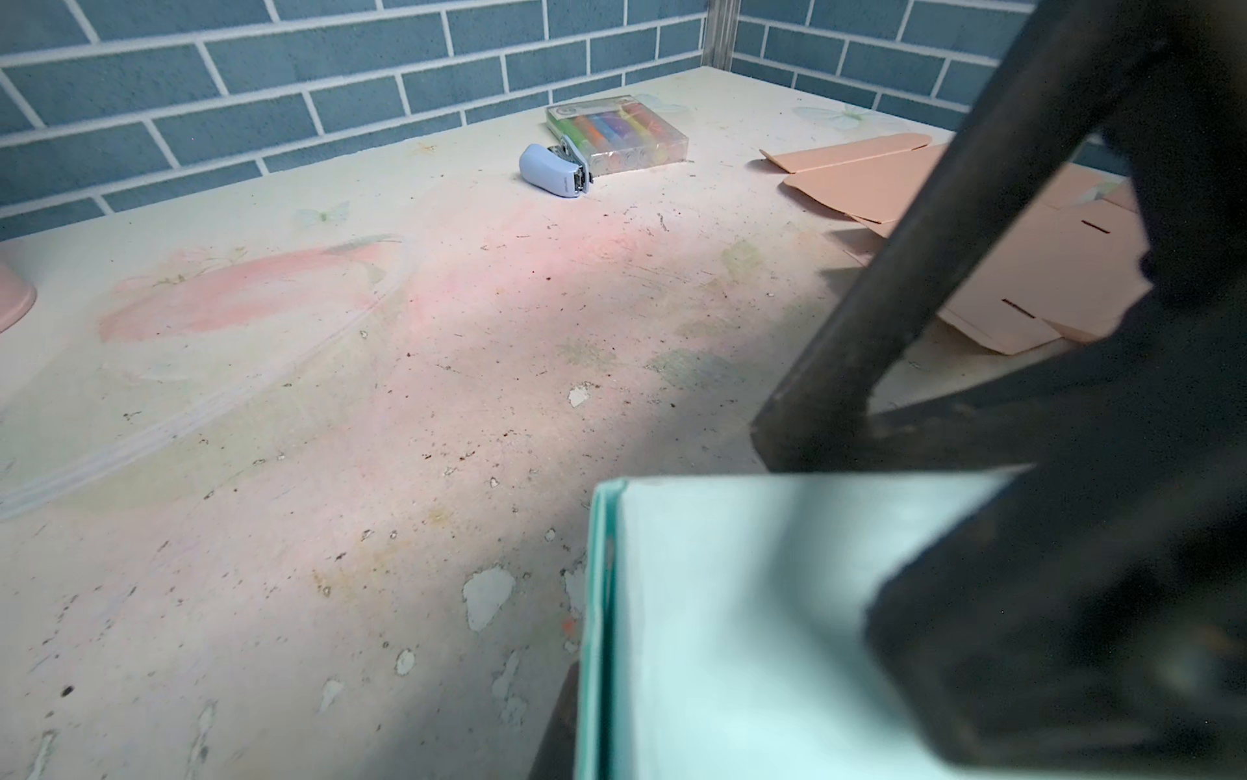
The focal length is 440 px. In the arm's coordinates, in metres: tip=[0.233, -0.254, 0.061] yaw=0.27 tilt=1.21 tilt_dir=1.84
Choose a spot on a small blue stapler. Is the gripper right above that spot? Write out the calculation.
Small blue stapler: pixel (557, 173)
Where the gripper would land: (600, 735)
Gap right in the image ≈ -0.037 m
Gap up in the image ≈ 0.363 m
Image right, in the arm's axes = (cos(yaw), sin(yaw)) = (cos(0.27), sin(0.27)) = (0.964, 0.267)
Image up, in the arm's axes = (-sin(yaw), cos(yaw)) = (-0.267, 0.964)
Move = gap right × image right + gap up × image up = -0.037 × (0.964, 0.267) + 0.363 × (-0.267, 0.964) = (-0.133, 0.340) m
Goal = tip + move = (0.233, -0.254) + (-0.133, 0.340) = (0.100, 0.086) m
Length of the move = √((-0.133)² + 0.340²) = 0.365 m
Lined up (within 0.02 m)? 0.365 ≥ 0.02, so no
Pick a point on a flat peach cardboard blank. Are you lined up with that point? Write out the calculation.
Flat peach cardboard blank: pixel (871, 182)
Where the gripper would land: (600, 735)
Gap right in the image ≈ 0.236 m
Gap up in the image ≈ 0.378 m
Image right, in the arm's axes = (cos(yaw), sin(yaw)) = (cos(0.27), sin(0.27)) = (0.964, 0.267)
Image up, in the arm's axes = (-sin(yaw), cos(yaw)) = (-0.267, 0.964)
Move = gap right × image right + gap up × image up = 0.236 × (0.964, 0.267) + 0.378 × (-0.267, 0.964) = (0.127, 0.427) m
Goal = tip + move = (0.233, -0.254) + (0.127, 0.427) = (0.360, 0.173) m
Length of the move = √(0.127² + 0.427²) = 0.445 m
Lined up (within 0.02 m)? 0.445 ≥ 0.02, so no
